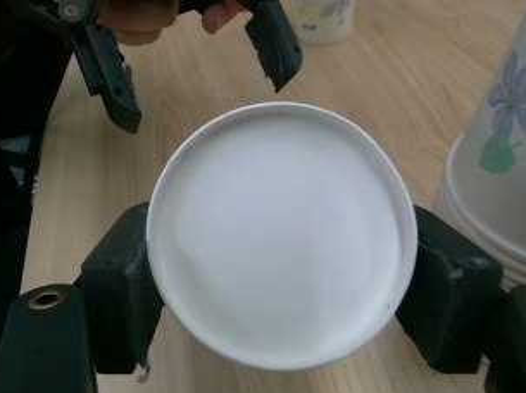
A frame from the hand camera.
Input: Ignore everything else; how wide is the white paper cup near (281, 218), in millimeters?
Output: 53 millimetres
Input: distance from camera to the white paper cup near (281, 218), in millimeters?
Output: 78 millimetres
